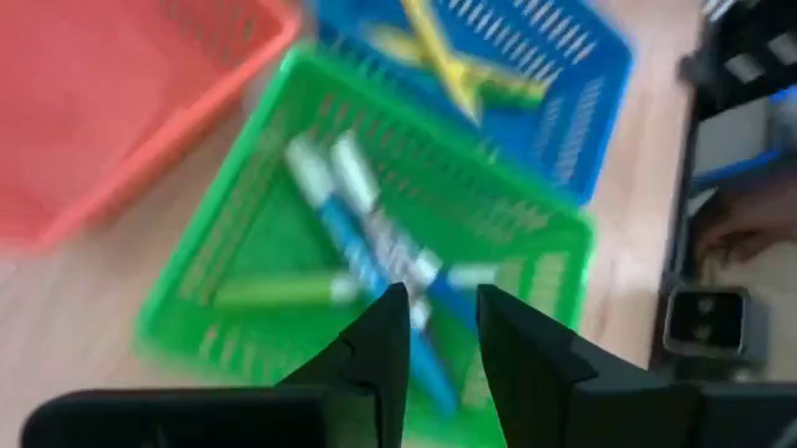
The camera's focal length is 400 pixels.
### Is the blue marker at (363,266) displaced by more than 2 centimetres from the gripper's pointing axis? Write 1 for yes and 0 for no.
1

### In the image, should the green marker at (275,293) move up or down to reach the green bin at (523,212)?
Up

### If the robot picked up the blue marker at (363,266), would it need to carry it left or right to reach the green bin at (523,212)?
Right

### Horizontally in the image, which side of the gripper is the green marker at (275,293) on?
Left

